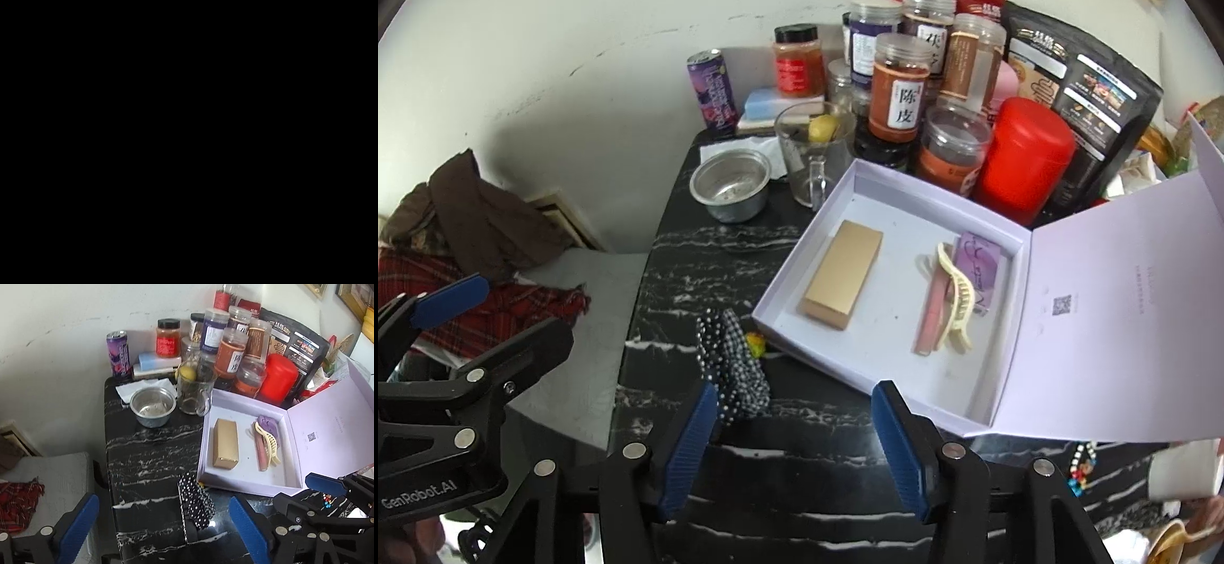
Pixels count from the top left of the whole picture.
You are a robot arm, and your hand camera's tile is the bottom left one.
What does the black-and-white polka-dot hair clip at (195, 504) measure across?
Answer: 4.9 centimetres
what is distance of the black-and-white polka-dot hair clip at (195, 504) to the camera
Answer: 25.2 centimetres
If I'm looking through this camera, how far away is the black marble-patterned tabletop at (151, 458)?
Answer: 35.4 centimetres
